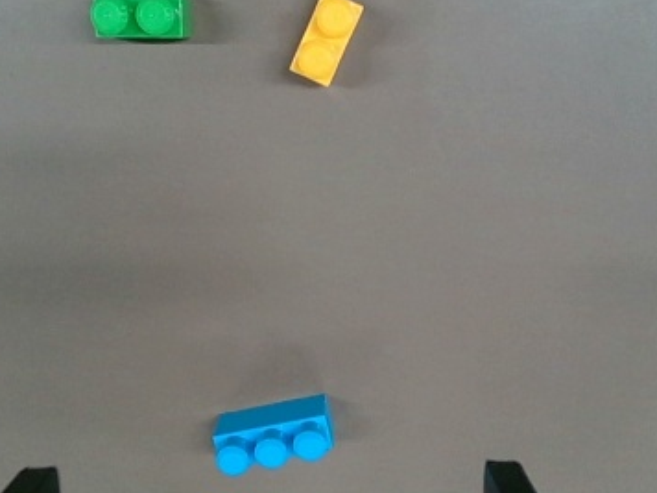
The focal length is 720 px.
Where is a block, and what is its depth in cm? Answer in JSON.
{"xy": [264, 434], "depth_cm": 57.7}
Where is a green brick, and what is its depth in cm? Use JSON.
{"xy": [120, 15], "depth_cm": 49.4}
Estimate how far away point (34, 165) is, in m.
0.570
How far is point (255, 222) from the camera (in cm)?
58.0
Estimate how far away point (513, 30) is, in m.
0.544
